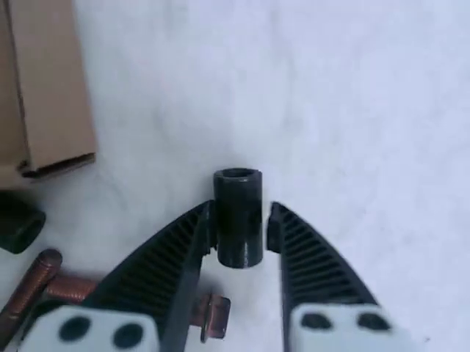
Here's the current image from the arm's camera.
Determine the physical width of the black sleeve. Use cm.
1.7 cm
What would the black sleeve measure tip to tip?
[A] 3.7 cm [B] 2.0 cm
A
